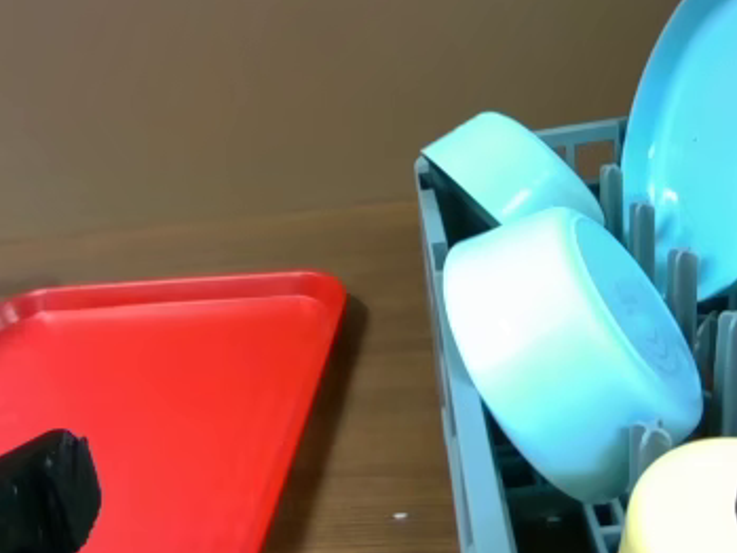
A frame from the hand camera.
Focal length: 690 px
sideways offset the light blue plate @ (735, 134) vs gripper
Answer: 17.5 cm to the right, roughly.
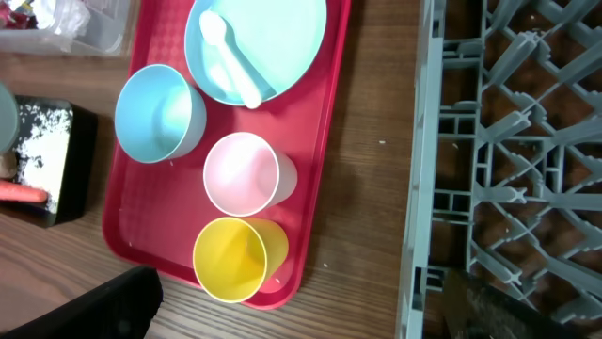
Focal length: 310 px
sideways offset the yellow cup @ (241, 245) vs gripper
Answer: 6.4 cm to the left, roughly.
